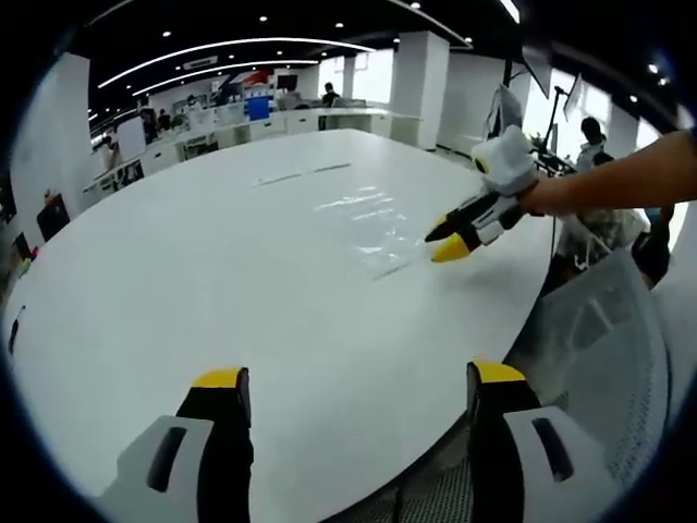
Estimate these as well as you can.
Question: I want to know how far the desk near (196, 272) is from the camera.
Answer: It's 27.3 centimetres away.

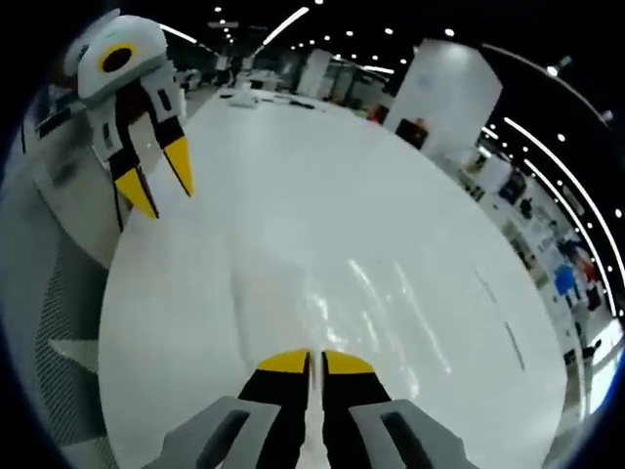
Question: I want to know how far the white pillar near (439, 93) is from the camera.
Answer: It's 160.5 centimetres away.

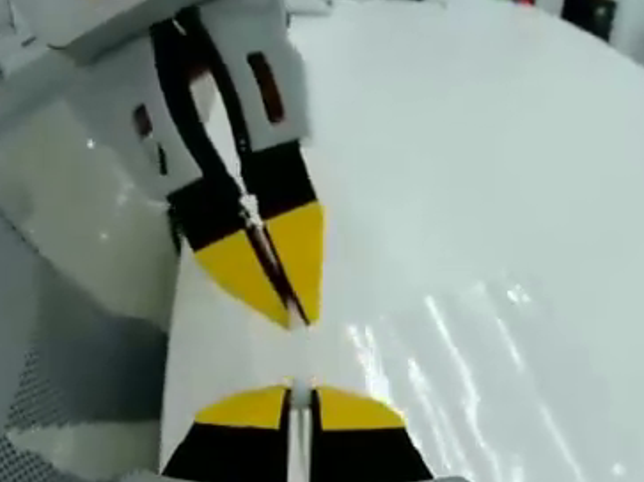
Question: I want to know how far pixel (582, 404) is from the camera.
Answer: It's 18.2 centimetres away.

